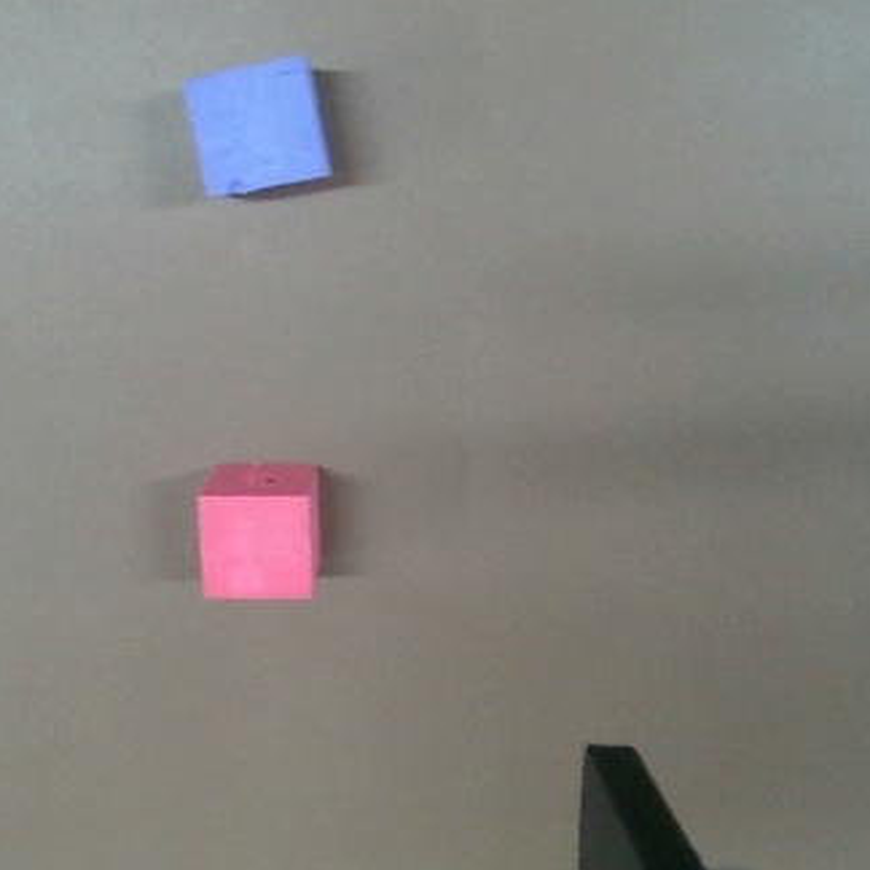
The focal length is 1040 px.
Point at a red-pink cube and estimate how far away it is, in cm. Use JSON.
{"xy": [259, 508], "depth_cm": 55.7}
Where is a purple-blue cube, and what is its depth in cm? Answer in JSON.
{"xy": [259, 111], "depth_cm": 51.1}
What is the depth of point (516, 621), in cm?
62.5
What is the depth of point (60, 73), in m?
0.57
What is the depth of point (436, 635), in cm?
62.9
